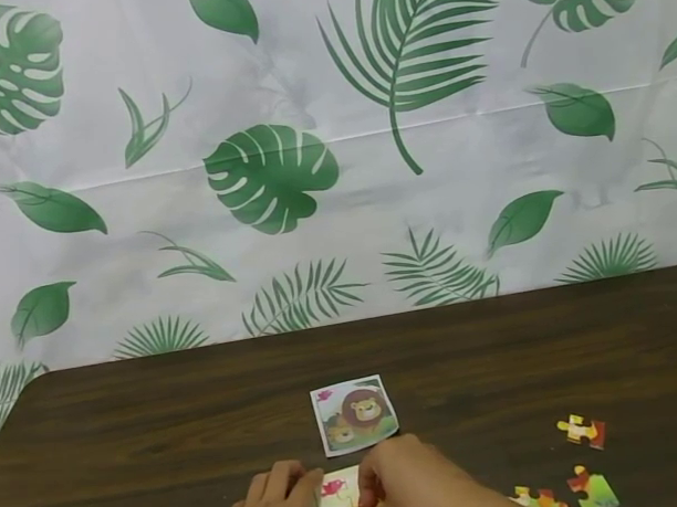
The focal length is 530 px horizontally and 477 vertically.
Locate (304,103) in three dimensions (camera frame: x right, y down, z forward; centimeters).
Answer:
(-3.6, -17.9, 54.9)

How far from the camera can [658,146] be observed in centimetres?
62.3

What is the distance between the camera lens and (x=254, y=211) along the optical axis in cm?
61.4

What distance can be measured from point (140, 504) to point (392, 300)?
0.36 m

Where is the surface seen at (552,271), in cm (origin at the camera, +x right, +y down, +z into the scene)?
(28.1, 2.4, 69.9)

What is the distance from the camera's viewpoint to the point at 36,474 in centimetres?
55.7

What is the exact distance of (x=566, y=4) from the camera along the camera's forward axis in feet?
1.70

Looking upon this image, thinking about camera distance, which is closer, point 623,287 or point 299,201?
point 299,201

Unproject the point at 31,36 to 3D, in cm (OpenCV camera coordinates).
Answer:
(-28.9, -22.8, 47.9)

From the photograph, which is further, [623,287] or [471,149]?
[623,287]

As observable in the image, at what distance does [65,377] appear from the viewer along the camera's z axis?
0.69 meters

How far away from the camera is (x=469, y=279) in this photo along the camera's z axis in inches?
27.34

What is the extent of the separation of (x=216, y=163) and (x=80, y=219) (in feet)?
0.56

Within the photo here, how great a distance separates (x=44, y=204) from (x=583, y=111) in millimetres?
615

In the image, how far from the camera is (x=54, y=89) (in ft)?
1.67

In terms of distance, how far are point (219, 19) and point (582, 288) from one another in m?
0.58

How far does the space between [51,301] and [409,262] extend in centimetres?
43.4

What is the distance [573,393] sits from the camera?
0.56m

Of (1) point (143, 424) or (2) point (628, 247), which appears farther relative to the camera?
(2) point (628, 247)

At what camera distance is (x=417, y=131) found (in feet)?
1.91

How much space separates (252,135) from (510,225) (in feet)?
1.10
